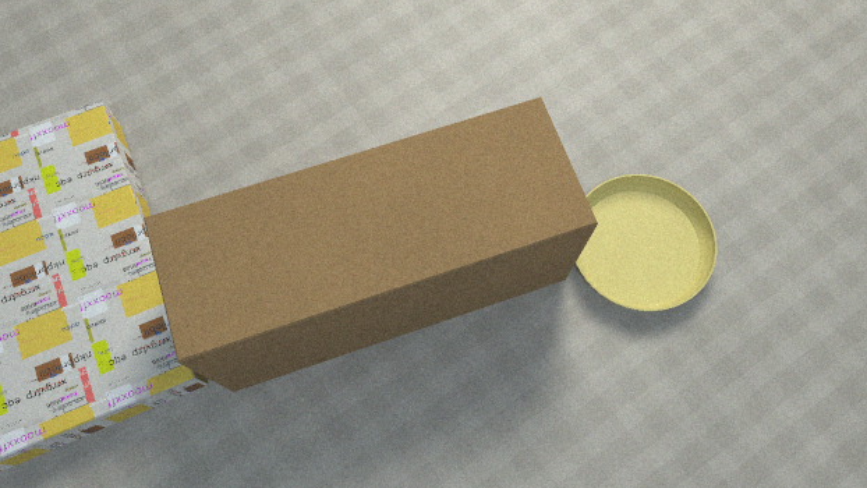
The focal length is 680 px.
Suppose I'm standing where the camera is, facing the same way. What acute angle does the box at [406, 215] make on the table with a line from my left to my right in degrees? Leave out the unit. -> 19
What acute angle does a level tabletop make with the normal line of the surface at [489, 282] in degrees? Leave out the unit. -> 0
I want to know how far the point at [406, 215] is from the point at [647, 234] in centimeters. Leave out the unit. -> 16.1
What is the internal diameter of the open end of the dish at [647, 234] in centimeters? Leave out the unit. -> 8.1
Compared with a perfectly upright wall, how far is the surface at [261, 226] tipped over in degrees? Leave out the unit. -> 90
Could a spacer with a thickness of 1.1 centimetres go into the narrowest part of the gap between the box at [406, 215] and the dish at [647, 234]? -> no
